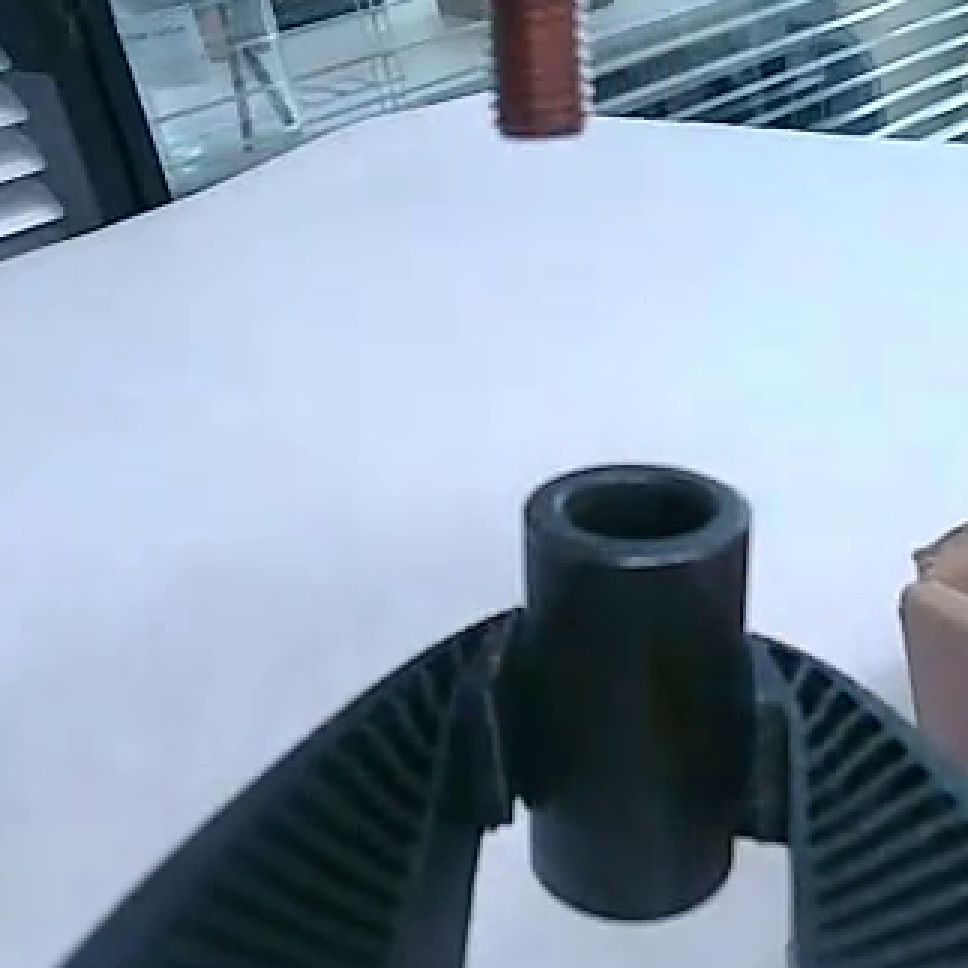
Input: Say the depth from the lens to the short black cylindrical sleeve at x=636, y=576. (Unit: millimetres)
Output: The estimated depth of the short black cylindrical sleeve at x=636, y=576 from the camera is 107 millimetres.
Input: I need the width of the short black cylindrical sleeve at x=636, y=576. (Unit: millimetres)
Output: The physical width of the short black cylindrical sleeve at x=636, y=576 comes out to 22 millimetres.
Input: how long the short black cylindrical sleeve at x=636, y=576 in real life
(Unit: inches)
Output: The estimated length of the short black cylindrical sleeve at x=636, y=576 is 1.6 inches.
